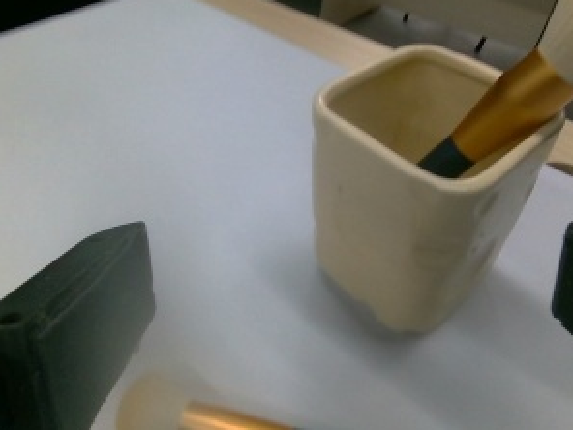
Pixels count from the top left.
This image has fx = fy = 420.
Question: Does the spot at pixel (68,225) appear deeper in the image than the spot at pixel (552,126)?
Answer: Yes.

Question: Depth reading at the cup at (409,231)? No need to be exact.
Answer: 15 centimetres.

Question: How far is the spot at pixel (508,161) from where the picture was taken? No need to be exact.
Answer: 14 centimetres.

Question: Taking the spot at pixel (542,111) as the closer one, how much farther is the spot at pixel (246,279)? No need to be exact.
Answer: 10 centimetres.

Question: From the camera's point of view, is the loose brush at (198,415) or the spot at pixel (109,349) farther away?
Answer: The loose brush at (198,415).

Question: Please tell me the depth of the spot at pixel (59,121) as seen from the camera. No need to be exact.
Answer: 36 centimetres.

